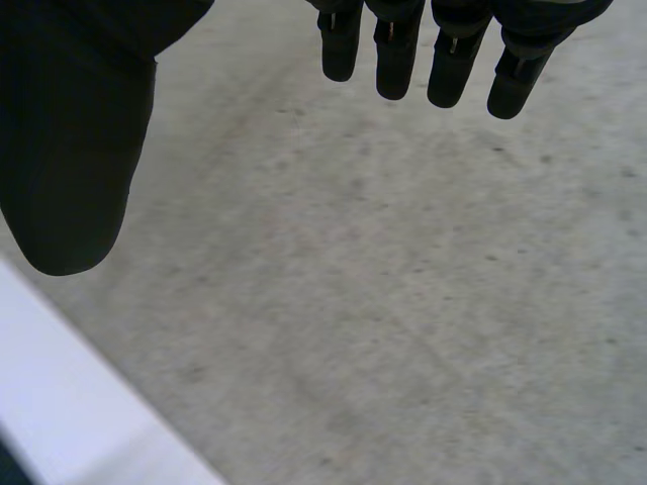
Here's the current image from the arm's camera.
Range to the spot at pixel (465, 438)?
The depth is 49.8 cm.

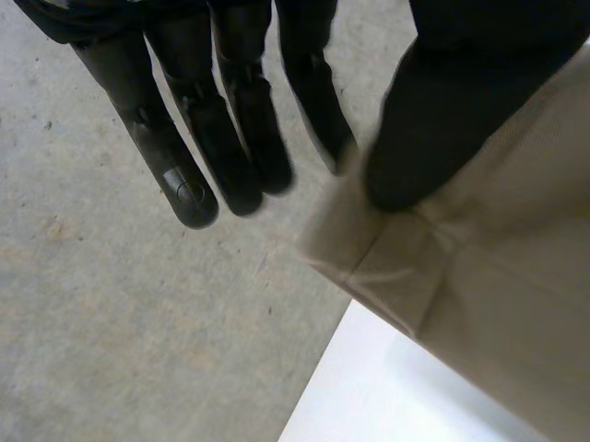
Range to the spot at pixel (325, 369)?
The depth is 48.9 cm.

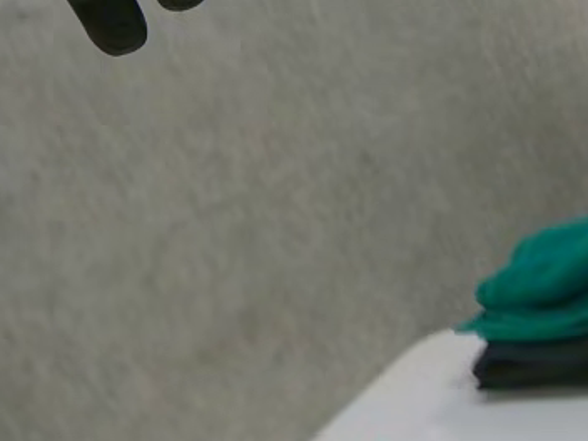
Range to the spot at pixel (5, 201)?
The depth is 65.4 cm.

